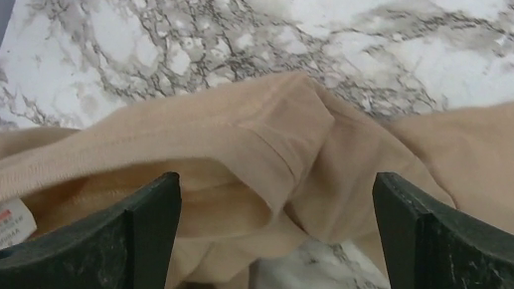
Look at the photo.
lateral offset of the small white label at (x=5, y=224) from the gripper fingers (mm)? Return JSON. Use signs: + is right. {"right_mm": -109}
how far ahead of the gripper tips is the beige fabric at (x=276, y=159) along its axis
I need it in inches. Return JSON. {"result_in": 0.6}
